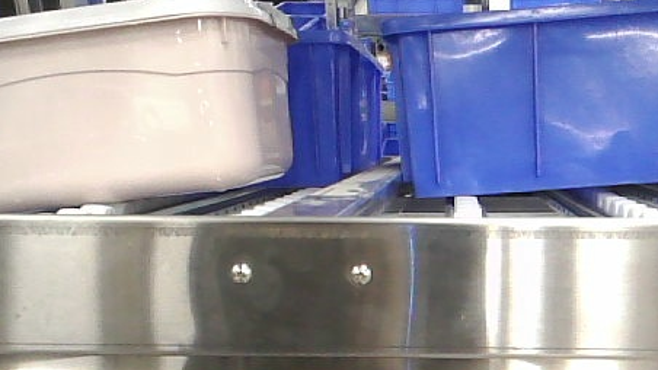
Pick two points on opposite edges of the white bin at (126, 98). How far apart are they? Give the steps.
True span ≈ 14.8 cm
Edge pixels: (116, 3), (138, 197)
Span in pixels = √((138 - 116)² + (197 - 3)²) = 195 px
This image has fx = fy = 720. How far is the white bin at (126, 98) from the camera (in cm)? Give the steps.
Distance from the camera = focal length × true span / span in pixels = 720 × 14.8 / 195 = 54.6 cm
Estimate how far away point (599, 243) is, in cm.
34.0
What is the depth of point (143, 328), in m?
0.35
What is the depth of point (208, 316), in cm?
35.3
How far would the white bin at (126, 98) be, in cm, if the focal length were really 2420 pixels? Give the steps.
Distance from the camera = focal length × true span / span in pixels = 2420 × 14.8 / 195 = 183.7 cm
